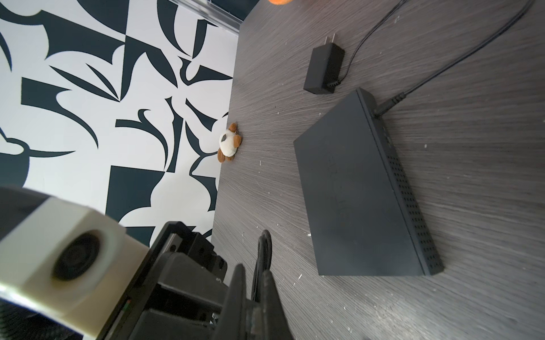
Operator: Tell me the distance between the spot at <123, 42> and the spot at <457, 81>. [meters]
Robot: 0.687 m
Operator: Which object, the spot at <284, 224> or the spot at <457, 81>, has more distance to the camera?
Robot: the spot at <284, 224>
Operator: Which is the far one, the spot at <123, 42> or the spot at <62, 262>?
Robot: the spot at <123, 42>
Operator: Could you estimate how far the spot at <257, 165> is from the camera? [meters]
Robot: 0.404 m
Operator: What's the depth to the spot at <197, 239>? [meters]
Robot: 0.163 m
